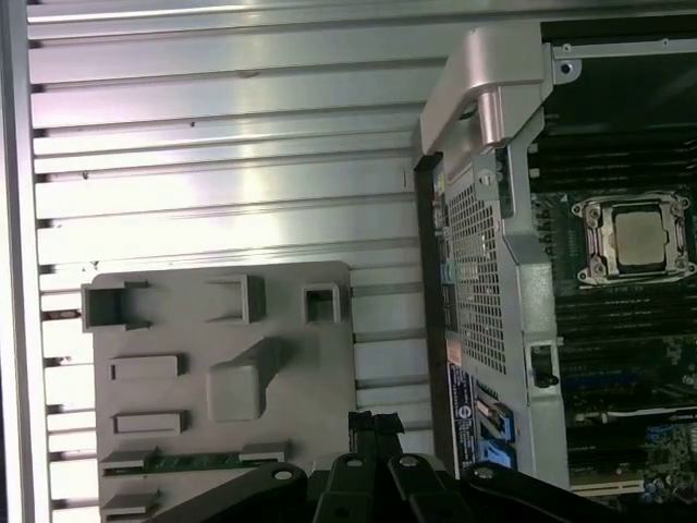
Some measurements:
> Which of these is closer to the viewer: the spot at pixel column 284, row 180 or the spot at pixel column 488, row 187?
spot at pixel column 488, row 187
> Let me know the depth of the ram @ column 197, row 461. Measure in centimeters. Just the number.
34.9
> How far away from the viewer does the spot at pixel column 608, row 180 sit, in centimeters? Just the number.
36.0
